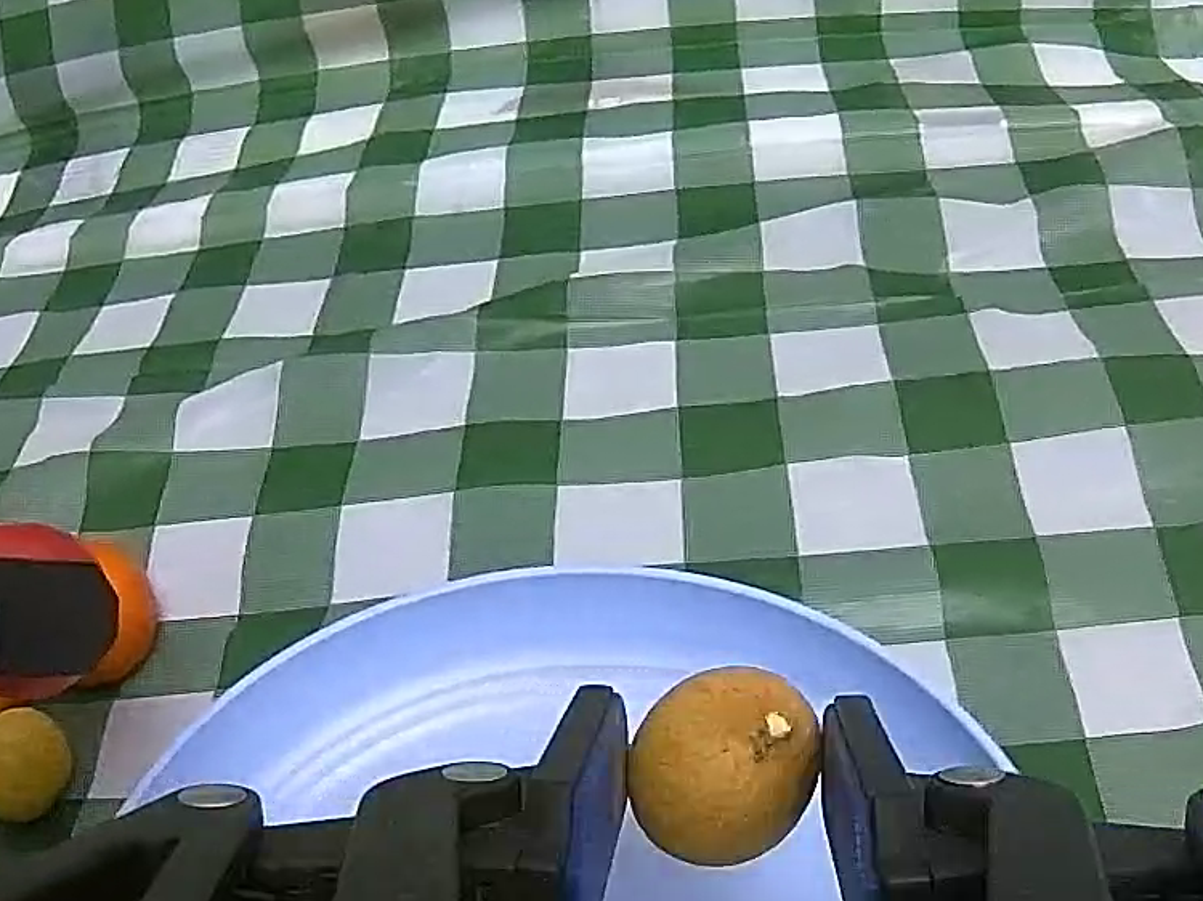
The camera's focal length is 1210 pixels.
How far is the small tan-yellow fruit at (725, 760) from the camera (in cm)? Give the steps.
Actual size ≈ 2.3 cm
Opposite edges: (725, 667), (725, 868)
Size in pixels = 868 - 667 = 201 px
Depth = focal length * actual size / size in pixels = 1210 * 2.3 / 201 = 13.8 cm
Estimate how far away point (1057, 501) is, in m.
0.304
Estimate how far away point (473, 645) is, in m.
0.266
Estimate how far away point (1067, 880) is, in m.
0.079
